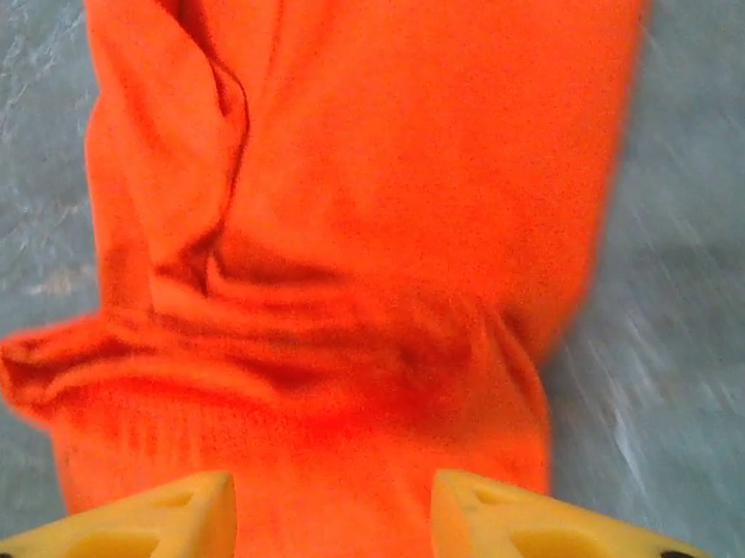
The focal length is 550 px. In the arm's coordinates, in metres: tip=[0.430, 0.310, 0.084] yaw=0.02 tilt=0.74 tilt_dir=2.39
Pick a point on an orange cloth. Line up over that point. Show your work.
Orange cloth: at (350, 156)
Going straight down, the gripper lands at: (438, 440)
Offset right in the image ~ -0.023 m
Offset up in the image ~ 0.073 m
Image right, in the arm's axes = (cos(yaw), sin(yaw)) = (cos(0.02), sin(0.02)) = (1.000, 0.020)
Image up, in the arm's axes = (-sin(yaw), cos(yaw)) = (-0.020, 1.000)
Move = offset right * image right + offset up * image up = -0.023 * (1.000, 0.020) + 0.073 * (-0.020, 1.000) = (-0.024, 0.073) m
Target = tip + move = (0.430, 0.310) + (-0.024, 0.073) = (0.406, 0.383) m
Length of the move = sqrt((-0.024)**2 + 0.073**2) = 0.077 m
Lined up before the move (within 0.02 m)? 0.077 >= 0.02, so no
